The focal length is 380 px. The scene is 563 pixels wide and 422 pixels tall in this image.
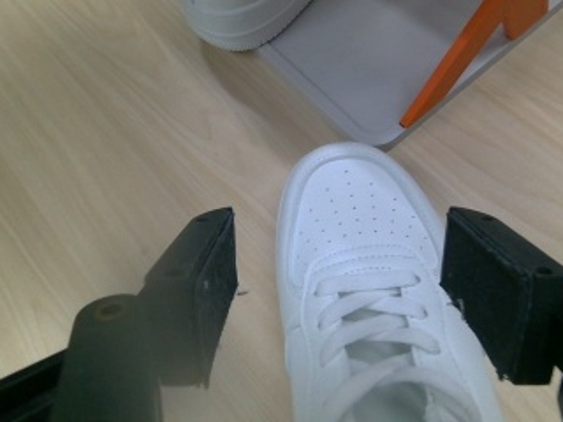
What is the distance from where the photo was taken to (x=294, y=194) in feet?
0.685

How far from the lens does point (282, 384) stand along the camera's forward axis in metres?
0.230

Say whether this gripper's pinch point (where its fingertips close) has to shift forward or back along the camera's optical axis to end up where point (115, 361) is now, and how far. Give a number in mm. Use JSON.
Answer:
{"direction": "back", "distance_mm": 54}

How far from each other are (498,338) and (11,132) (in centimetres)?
38.0

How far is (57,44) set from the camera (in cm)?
35.4

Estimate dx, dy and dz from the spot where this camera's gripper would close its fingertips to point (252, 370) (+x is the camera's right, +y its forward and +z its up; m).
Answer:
(-0.034, 0.124, -0.091)

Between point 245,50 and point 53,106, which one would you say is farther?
point 53,106

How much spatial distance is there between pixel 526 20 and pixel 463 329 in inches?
8.80

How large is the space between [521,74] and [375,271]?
210mm

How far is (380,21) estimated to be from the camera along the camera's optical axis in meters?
0.291

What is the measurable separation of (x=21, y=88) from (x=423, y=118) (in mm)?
336

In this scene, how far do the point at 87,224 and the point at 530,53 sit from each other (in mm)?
353

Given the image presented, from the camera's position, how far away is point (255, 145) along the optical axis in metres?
0.286

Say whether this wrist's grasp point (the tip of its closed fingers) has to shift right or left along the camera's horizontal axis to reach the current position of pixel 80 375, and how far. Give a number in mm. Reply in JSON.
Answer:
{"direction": "left", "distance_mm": 44}

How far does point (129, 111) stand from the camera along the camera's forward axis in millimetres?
316

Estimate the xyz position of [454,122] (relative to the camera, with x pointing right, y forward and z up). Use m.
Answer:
(0.124, 0.266, 0.064)

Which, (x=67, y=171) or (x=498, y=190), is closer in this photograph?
(x=498, y=190)

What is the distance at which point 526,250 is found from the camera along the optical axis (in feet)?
0.239

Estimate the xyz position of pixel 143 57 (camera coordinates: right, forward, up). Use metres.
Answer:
(-0.117, 0.332, 0.131)

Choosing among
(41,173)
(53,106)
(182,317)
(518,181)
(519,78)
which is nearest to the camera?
(182,317)

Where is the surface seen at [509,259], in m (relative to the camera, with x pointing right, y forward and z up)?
(0.044, 0.071, -0.009)

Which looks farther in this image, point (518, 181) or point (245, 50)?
point (245, 50)

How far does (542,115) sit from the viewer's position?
0.256 metres

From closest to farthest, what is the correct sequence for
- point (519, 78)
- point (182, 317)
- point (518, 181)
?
1. point (182, 317)
2. point (518, 181)
3. point (519, 78)

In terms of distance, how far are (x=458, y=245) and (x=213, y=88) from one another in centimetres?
26.2

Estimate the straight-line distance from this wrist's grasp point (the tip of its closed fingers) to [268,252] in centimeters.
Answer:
15.0

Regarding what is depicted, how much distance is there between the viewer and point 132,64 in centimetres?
33.2
